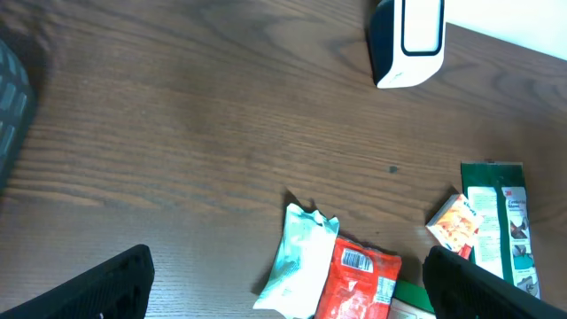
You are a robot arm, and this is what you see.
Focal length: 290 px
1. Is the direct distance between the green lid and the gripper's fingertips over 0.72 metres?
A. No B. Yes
A. No
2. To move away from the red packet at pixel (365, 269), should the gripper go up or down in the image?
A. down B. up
B. up
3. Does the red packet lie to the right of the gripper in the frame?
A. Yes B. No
A. Yes
